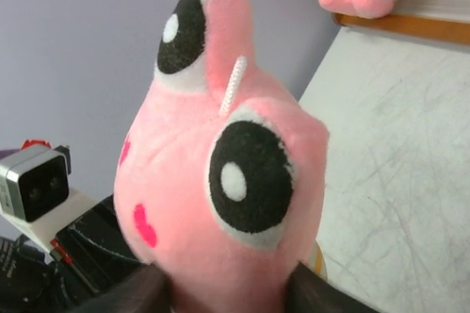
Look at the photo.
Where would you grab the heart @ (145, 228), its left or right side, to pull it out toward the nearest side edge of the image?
left
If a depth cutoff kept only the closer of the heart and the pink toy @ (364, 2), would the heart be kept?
yes
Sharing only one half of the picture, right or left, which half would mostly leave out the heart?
right
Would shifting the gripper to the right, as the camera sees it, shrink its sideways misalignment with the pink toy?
yes
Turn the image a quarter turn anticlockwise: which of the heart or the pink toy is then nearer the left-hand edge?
the pink toy
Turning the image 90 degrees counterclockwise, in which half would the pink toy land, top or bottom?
top
